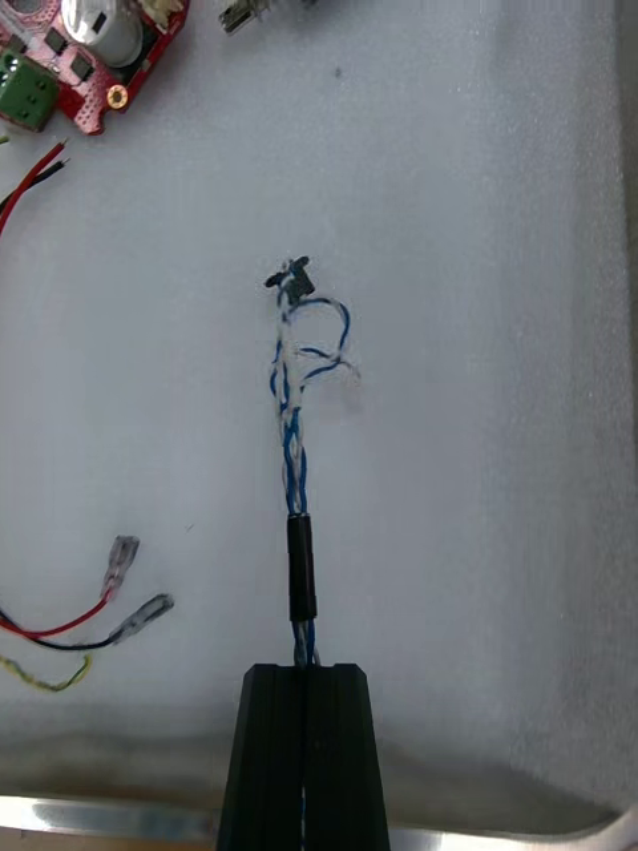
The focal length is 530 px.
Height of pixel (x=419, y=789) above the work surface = 0.015m
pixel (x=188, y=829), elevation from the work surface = 0.024m
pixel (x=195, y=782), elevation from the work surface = 0.016m
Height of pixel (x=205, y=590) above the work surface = 0.000m
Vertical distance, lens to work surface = 0.159m
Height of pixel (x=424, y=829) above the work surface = 0.025m
